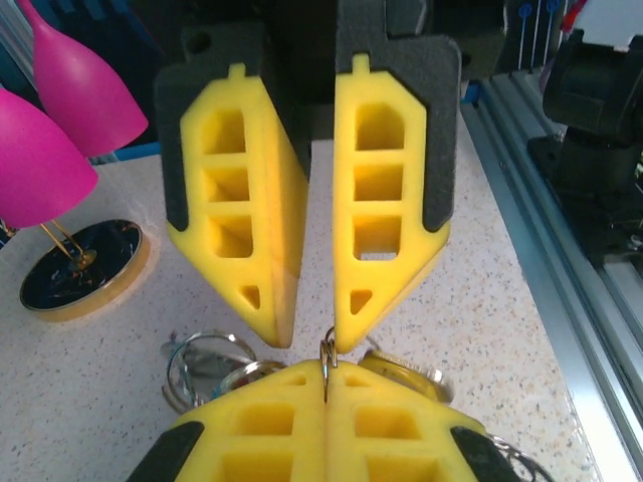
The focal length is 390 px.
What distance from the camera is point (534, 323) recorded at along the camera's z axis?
1.007ft

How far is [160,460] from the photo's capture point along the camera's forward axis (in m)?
0.055

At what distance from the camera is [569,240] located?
0.360m

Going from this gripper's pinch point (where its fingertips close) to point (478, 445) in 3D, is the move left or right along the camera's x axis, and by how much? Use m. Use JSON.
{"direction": "right", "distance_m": 0.023}

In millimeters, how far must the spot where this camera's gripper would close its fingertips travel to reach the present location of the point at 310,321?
271

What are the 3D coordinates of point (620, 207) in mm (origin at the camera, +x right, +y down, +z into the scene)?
(276, -31, 357)

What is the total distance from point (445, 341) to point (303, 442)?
0.916ft

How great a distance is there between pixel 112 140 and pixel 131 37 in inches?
13.80

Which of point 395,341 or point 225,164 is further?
point 395,341

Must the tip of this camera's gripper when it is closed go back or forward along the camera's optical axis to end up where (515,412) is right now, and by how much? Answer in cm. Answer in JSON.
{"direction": "forward", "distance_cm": 17.1}

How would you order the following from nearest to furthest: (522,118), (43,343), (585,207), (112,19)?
(585,207), (43,343), (522,118), (112,19)

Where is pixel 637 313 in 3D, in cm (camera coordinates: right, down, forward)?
(24.0, 5.6, 29.4)

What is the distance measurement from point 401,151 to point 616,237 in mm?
354

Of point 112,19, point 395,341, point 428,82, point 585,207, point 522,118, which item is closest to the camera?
point 428,82

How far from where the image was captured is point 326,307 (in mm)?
369

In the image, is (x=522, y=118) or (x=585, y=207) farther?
(x=522, y=118)

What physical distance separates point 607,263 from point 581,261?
0.062 ft

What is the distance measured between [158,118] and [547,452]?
0.941 ft

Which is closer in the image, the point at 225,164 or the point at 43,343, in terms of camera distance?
the point at 225,164

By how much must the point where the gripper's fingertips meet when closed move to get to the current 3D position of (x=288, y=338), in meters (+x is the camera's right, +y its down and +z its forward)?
(-0.010, -0.009, 0.007)

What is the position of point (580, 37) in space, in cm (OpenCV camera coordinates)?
(20.6, -16.2, 30.8)

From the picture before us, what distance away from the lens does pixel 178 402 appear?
0.329 m

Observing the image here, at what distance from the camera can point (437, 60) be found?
79mm

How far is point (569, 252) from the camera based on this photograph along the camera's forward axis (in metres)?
0.351

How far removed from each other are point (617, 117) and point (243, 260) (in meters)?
0.336

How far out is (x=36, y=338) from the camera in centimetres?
42.8

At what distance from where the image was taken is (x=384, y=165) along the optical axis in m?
0.083
